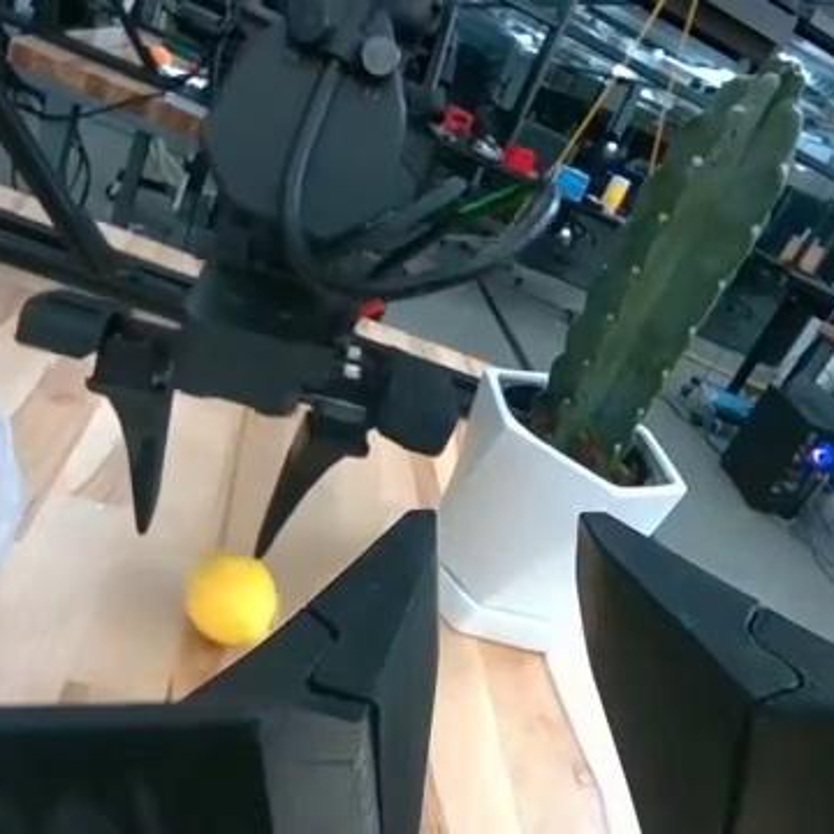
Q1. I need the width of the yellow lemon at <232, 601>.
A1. It's about 4 centimeters across.

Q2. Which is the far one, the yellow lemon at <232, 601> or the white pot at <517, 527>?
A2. The white pot sits farther back.

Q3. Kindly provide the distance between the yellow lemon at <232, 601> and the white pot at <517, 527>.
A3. About 17 centimeters.

